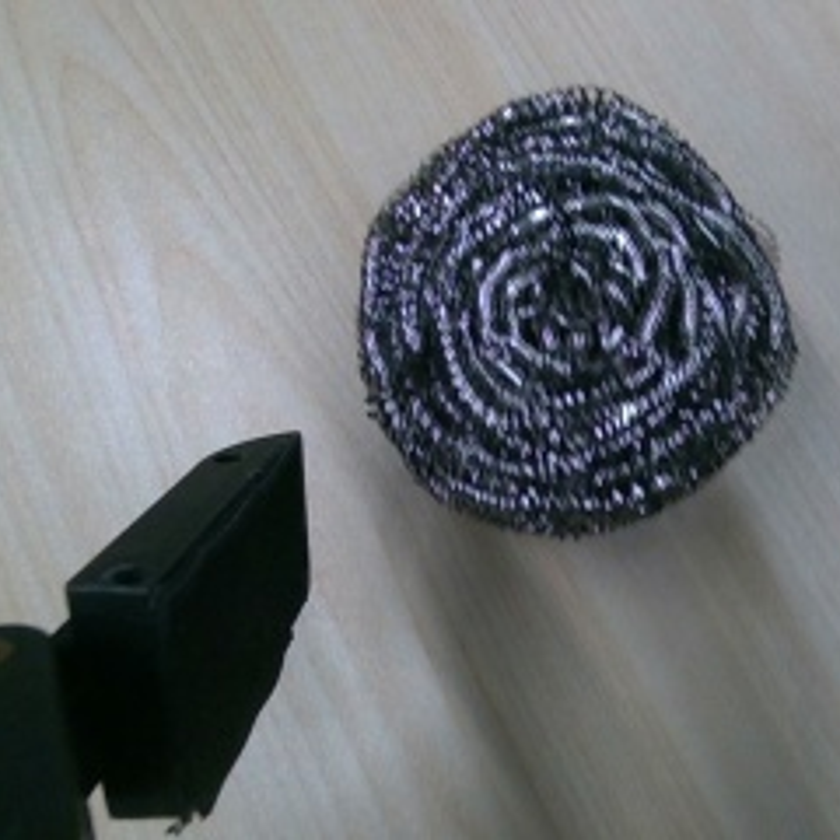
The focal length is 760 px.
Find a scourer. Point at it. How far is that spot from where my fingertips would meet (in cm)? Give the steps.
Where the fingertips would meet: pixel (570, 463), depth ≈ 11.2 cm
Scourer: pixel (575, 306), depth ≈ 9.4 cm
Forward = object depth - fingertip depth = 9.4 - 11.2 = -1.8 cm
Right of the fingertips ≈ -0.1 cm
Down from the fingertips ≈ -2.0 cm
Straight-line distance = sqrt(forward^2 + right^2 + down^2) = sqrt((-1.8)^2 + (-0.1)^2 + (-2.0)^2) = 2.7 cm
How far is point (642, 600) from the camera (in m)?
0.128
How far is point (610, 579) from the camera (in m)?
0.128
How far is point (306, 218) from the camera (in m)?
0.139
